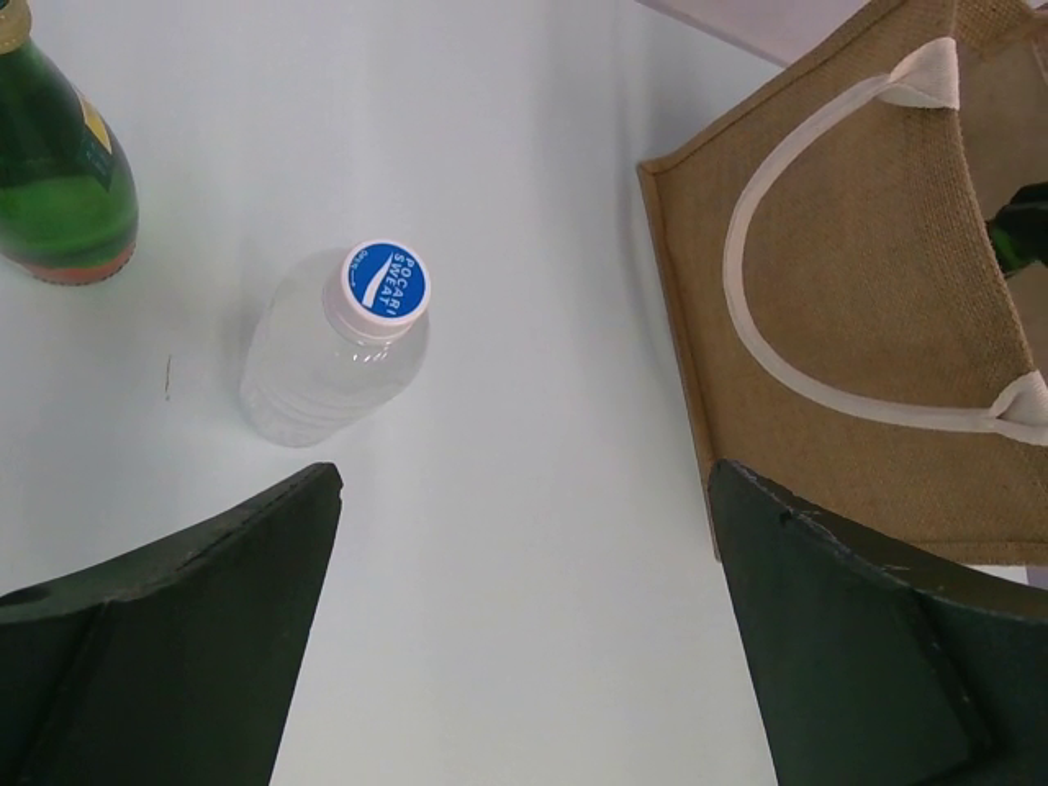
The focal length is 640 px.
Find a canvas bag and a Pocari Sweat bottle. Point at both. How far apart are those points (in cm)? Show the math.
Canvas bag: at (857, 361), depth ≈ 37.0 cm
Pocari Sweat bottle: at (344, 328), depth ≈ 20.6 cm
Offset across the image ≈ 25.0 cm
Depth offset = 37.0 − 20.6 = 16.4 cm
Straight-line distance = √(offset across the image² + depth offset²) = √(25.0² + 16.4²) = 29.9 cm
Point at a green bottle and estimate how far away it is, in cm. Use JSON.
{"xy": [67, 187], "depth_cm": 25.2}
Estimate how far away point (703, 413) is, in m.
0.51
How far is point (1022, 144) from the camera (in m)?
0.43
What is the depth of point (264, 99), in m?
0.40
